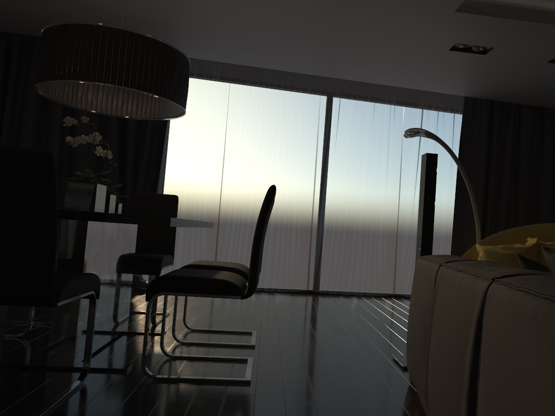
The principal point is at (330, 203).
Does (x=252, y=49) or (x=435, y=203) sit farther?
(x=435, y=203)

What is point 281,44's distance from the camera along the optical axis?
178 inches

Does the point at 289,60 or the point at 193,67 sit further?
the point at 193,67

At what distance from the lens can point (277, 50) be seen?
469cm

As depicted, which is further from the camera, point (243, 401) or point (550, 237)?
point (550, 237)

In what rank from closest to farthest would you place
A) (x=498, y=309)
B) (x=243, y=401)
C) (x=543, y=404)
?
(x=543, y=404) → (x=498, y=309) → (x=243, y=401)

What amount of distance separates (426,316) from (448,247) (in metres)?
4.37

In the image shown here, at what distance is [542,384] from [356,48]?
412 cm

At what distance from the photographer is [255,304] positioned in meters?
4.66

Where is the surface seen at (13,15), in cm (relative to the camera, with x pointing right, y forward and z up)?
(-287, 433, 170)

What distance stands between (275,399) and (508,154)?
190 inches

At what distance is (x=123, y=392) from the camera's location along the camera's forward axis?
204 cm

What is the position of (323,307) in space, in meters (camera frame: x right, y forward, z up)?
(-0.07, 4.73, -1.04)

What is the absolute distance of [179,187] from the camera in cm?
541

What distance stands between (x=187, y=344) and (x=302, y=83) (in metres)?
3.73

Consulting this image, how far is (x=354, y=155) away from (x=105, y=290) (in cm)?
379

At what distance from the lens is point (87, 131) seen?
508 centimetres

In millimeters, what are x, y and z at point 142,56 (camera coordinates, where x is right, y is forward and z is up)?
(-985, 2503, 773)

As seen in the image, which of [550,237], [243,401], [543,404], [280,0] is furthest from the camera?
[550,237]

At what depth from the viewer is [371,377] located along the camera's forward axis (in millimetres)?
2510

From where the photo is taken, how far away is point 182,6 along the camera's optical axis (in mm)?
3897

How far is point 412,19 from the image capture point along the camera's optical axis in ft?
12.5

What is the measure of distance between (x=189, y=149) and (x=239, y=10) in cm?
206
